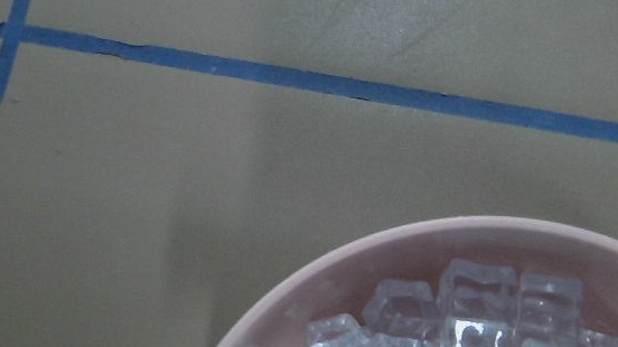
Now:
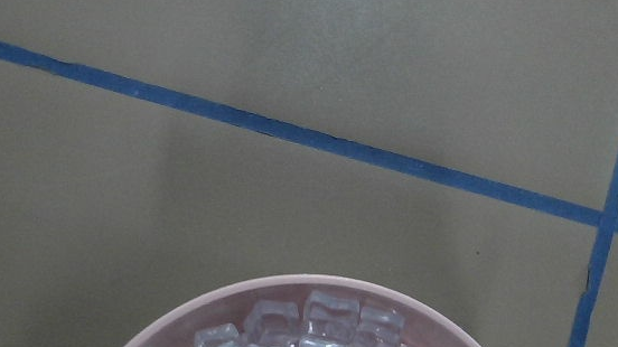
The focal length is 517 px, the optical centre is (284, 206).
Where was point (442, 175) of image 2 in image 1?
[580, 126]
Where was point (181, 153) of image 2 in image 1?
[268, 130]
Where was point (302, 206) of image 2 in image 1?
[413, 177]
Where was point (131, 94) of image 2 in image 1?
[208, 71]
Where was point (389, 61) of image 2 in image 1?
[497, 3]
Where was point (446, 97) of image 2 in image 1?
[571, 37]
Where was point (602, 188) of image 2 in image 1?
out of view
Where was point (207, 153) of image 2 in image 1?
[297, 127]
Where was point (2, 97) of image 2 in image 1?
[72, 89]
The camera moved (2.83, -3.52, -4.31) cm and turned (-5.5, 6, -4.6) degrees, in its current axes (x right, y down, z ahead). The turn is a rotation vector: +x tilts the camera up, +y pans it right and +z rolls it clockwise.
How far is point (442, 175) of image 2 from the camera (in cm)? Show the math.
Same point in image 1: (580, 126)
Lens distortion: small
Corrected for the turn = (580, 126) rotated by (5.5, -6, 4.6) degrees = (523, 101)
Disparity in x = 523 - 442 = 81 px
Pixels from centre = 523 - 284 = 239 px
Depth = (focal length * move right - pixels from centre * move ahead) / disparity = (517 * 2.83 - 239 * (-4.31)) / 81 = (1463.11 - (-1030.09)) / 81 = 2493.2 / 81 = 30.8 cm
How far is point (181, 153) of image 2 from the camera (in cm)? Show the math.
Same point in image 1: (268, 130)
Lens distortion: small
Corrected for the turn = (268, 130) rotated by (5.5, -6, 4.6) degrees = (221, 74)
Disparity in y = 74 - 153 = -79 px
Pixels from centre = 74 - 206 = -132 px
Depth = (focal length * move down - pixels from centre * move ahead) / disparity = (517 * (-3.52) - (-132) * (-4.31)) / (-79) = (-1819.84 - 568.92) / (-79) = -2388.76 / (-79) = 30.2 cm
